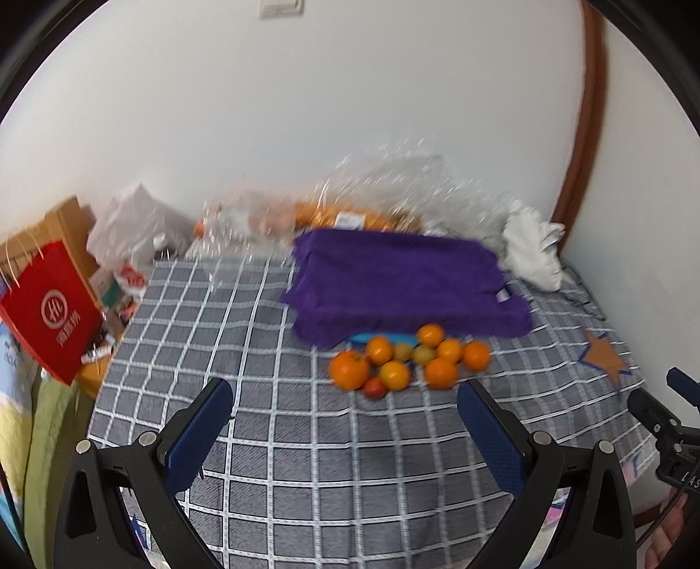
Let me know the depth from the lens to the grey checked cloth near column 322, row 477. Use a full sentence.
From the viewpoint of this photo, the grey checked cloth near column 322, row 477 is 21.4 centimetres away.
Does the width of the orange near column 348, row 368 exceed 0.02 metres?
yep
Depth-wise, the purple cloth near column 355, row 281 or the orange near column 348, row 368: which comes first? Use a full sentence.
From the camera's viewpoint, the closer of the purple cloth near column 355, row 281 and the orange near column 348, row 368 is the orange.
